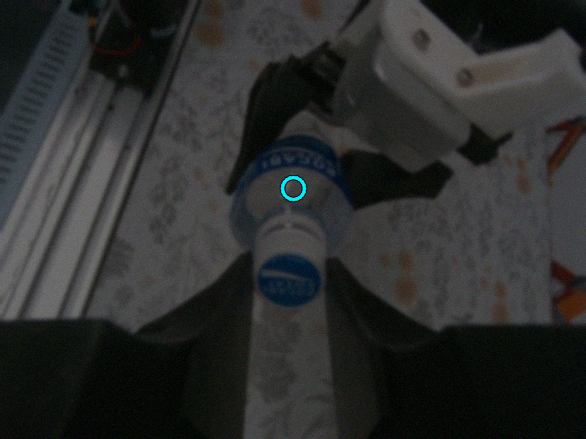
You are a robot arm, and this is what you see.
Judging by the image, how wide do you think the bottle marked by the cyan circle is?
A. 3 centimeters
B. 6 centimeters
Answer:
B
